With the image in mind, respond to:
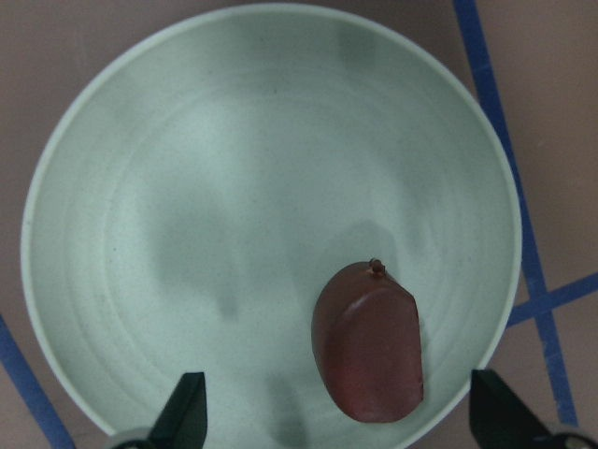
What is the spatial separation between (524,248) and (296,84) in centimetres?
13.7

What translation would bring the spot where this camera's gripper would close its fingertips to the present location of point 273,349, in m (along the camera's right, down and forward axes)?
(-0.026, 0.001, 0.044)

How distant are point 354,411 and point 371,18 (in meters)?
0.16

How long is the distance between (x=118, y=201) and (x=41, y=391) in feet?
0.32

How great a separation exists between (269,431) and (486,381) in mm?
112

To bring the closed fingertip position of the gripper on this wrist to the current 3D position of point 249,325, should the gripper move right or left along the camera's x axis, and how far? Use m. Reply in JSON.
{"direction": "left", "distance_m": 0.036}

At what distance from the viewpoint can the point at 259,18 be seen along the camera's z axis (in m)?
0.16

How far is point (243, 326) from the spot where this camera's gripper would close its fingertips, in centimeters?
5.7

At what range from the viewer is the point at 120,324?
0.19 m

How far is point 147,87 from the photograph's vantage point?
166mm

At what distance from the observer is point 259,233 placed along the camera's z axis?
0.19 m

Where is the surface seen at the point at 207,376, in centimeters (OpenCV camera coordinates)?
(-4.4, 7.1, 20.1)

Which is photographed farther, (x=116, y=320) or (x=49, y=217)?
(x=116, y=320)

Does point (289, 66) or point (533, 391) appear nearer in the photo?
point (289, 66)

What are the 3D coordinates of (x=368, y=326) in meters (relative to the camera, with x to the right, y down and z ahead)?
(0.026, 0.040, 0.169)

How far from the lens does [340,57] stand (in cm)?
17.5

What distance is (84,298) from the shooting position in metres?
0.18

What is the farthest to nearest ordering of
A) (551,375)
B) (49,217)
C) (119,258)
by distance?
(551,375) → (119,258) → (49,217)

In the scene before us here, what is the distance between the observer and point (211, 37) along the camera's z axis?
161mm

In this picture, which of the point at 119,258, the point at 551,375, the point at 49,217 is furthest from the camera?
the point at 551,375

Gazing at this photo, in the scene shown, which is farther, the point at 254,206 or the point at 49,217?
the point at 254,206

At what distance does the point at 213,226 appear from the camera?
19.0 centimetres

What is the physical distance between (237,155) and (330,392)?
4.14 inches

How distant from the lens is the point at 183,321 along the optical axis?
0.642 feet

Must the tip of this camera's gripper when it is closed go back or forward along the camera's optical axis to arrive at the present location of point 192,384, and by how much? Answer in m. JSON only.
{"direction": "back", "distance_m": 0.026}

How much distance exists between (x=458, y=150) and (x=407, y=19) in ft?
0.20

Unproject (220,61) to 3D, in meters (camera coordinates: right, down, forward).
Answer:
(-0.032, -0.064, 0.171)
